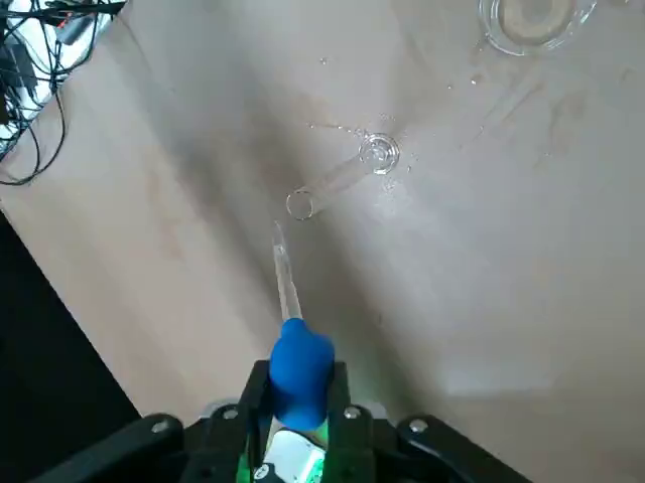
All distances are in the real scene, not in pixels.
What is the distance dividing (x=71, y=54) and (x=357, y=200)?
659 millimetres

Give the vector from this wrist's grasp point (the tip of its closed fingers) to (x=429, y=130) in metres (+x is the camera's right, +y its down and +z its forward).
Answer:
(0.154, -0.210, 0.378)

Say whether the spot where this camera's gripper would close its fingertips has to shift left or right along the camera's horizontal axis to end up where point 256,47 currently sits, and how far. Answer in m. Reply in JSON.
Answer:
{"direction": "left", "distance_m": 0.095}

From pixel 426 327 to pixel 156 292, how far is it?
679mm

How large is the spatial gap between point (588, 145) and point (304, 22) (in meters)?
0.403

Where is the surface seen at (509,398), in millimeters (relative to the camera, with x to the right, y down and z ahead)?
(310, 261, 647)

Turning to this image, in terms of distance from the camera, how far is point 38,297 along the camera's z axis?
1227 mm

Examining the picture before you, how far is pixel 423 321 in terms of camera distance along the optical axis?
66.2 centimetres

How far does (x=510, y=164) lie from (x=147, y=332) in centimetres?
100.2

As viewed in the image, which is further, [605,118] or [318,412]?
[605,118]

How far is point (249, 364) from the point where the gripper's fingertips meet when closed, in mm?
830

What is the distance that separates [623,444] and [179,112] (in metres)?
0.912

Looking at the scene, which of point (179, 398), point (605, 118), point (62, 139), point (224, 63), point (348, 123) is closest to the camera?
point (605, 118)

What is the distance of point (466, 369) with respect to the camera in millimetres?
662

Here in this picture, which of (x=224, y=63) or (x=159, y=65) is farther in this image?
(x=159, y=65)

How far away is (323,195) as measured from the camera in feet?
1.384

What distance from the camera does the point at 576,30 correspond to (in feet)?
1.386

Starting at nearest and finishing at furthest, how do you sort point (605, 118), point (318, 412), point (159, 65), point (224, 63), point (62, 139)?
point (318, 412) < point (605, 118) < point (224, 63) < point (159, 65) < point (62, 139)

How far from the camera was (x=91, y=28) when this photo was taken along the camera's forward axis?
726mm

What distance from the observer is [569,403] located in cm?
60.1

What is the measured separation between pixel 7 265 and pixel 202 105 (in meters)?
0.955

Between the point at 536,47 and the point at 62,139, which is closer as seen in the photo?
the point at 536,47

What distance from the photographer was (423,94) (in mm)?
518

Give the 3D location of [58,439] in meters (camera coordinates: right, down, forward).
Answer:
(-0.804, 0.596, 1.176)

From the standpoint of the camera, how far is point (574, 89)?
0.444m

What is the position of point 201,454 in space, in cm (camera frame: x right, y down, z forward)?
(-2.7, 4.6, 8.5)

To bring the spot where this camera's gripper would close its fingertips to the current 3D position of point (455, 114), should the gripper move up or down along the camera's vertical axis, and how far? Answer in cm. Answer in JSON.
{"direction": "up", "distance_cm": 22.5}
